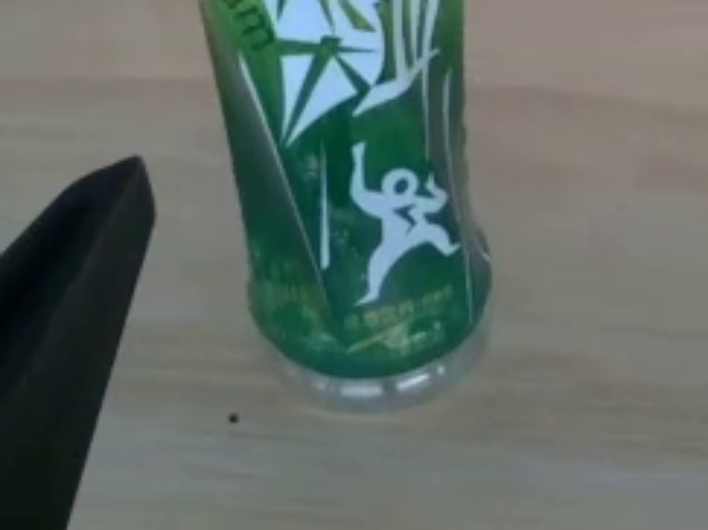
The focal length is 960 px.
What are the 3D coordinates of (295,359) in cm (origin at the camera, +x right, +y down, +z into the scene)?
(-1.5, 2.5, 26.1)

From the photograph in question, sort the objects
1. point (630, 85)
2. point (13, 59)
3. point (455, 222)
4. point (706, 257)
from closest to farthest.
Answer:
point (455, 222) → point (706, 257) → point (630, 85) → point (13, 59)

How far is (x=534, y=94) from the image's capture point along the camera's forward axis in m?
0.381

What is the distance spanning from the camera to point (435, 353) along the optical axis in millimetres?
258

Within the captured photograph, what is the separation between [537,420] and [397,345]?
4.5cm

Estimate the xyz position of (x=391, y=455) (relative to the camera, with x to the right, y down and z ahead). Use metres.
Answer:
(0.011, 0.051, 0.255)

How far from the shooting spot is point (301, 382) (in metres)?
0.268

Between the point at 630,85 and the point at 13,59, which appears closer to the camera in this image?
the point at 630,85

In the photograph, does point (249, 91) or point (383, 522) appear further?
point (383, 522)

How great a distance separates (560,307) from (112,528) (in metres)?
0.140

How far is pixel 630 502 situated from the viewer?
0.767ft

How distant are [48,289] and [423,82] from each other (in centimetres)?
12.2

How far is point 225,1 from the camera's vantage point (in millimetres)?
188

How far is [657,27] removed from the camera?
1.346 feet

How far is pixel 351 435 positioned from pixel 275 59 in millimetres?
113

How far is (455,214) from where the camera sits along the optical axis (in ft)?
0.781

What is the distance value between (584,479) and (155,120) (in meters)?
0.239

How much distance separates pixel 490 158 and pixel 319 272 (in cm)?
13.8

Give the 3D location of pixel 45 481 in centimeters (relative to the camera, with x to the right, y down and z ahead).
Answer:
(-2.8, 2.0, 9.2)

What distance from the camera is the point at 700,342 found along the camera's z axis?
27.1 centimetres

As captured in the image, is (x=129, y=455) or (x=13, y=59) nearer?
(x=129, y=455)

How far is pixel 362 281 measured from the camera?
235 mm

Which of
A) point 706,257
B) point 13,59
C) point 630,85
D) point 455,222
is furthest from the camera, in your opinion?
point 13,59
